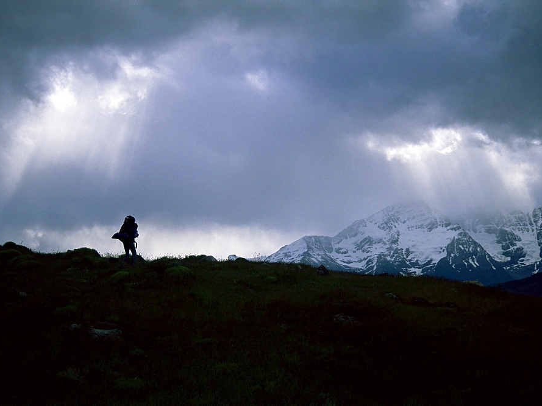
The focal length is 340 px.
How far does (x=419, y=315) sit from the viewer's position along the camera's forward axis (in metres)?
13.9

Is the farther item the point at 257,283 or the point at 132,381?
the point at 257,283

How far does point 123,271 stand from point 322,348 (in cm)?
1307

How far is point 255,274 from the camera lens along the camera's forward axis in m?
23.3

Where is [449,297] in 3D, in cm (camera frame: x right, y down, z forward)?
(962, 513, 1851)

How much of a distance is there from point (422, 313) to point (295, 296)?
6033 mm

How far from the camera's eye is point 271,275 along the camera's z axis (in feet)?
74.4

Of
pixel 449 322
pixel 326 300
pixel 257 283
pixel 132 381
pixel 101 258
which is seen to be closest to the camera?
pixel 132 381

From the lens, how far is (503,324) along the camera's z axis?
13329 millimetres

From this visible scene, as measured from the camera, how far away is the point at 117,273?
19.0 meters

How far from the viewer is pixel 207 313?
14803 millimetres

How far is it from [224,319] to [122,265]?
36.4ft

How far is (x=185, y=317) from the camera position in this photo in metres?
14.0

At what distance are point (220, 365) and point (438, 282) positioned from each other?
1832 centimetres

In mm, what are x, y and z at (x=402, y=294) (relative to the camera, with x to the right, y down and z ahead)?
(7367, 5140, 19112)

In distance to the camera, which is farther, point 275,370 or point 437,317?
point 437,317

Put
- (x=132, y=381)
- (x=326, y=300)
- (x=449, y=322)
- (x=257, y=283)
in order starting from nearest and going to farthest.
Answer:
1. (x=132, y=381)
2. (x=449, y=322)
3. (x=326, y=300)
4. (x=257, y=283)

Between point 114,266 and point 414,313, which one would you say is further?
point 114,266

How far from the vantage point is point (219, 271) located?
2398 centimetres

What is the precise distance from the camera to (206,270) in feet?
77.5

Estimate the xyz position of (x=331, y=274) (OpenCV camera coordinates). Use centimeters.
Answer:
(479, 570, 2702)

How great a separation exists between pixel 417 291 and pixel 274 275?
348 inches

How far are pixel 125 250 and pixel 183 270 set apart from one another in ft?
15.6
